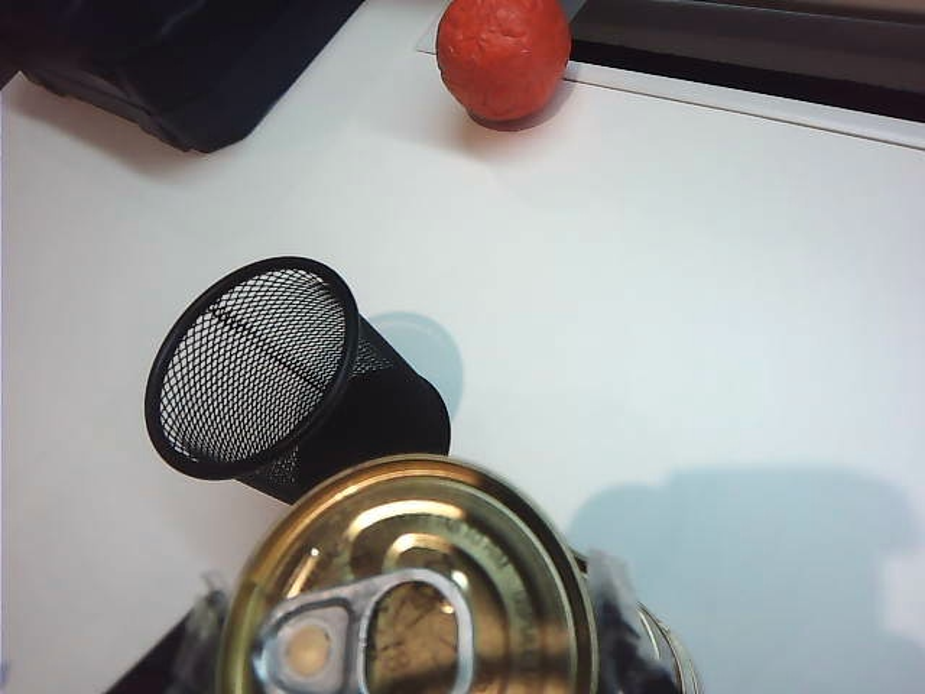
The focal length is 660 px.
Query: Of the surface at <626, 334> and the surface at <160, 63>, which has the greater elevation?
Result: surface at <160, 63>
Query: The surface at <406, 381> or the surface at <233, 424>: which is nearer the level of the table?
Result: surface at <406, 381>
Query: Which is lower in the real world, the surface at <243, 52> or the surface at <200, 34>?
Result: surface at <243, 52>
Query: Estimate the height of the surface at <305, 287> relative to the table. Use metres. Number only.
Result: 0.086
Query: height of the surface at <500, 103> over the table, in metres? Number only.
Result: 0.030
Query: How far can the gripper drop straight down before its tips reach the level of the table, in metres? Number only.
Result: 0.177
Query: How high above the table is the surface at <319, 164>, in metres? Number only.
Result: 0.000
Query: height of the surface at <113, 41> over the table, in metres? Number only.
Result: 0.092
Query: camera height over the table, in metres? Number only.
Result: 0.269
